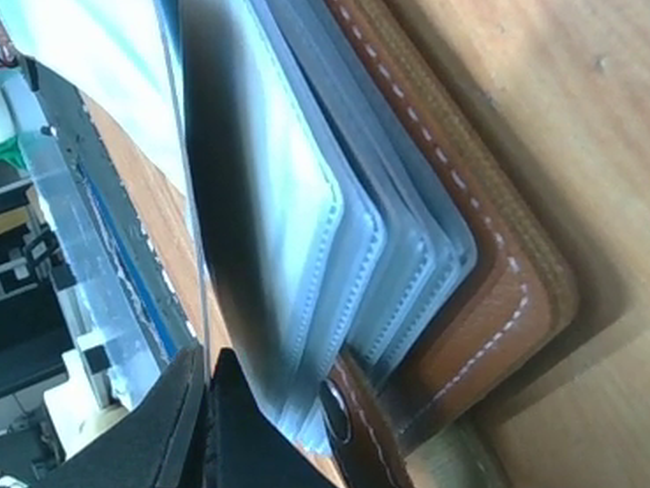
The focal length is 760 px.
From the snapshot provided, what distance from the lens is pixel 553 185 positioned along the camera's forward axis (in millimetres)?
76

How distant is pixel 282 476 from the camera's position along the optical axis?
0.271 ft

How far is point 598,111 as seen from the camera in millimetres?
68

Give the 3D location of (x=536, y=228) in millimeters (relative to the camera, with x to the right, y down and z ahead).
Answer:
(20, -1, 77)

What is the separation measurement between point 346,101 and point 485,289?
0.025m

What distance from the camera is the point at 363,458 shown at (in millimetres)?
106

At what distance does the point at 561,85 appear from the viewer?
7.1cm

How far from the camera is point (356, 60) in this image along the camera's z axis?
0.288ft

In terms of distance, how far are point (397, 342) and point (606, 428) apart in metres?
0.024

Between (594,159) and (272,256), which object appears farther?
(272,256)

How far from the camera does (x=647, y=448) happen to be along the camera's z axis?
7.8cm

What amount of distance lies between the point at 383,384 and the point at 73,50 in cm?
10.8

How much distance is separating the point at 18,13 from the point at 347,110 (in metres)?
0.122

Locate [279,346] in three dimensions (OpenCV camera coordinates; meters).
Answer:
(-0.007, 0.016, 0.116)

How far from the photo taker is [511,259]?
0.076m

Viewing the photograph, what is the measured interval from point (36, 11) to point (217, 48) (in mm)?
84

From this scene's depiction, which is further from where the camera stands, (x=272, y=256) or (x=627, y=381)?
(x=272, y=256)

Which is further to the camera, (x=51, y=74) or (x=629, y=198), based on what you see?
(x=51, y=74)

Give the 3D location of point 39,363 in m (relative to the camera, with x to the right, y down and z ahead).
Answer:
(-1.738, 0.730, 4.433)

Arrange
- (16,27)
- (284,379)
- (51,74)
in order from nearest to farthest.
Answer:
(284,379) < (16,27) < (51,74)

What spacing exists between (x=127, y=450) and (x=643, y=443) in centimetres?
5.6

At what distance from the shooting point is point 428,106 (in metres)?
0.082

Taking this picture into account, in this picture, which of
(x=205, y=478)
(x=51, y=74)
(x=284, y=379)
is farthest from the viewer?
(x=51, y=74)
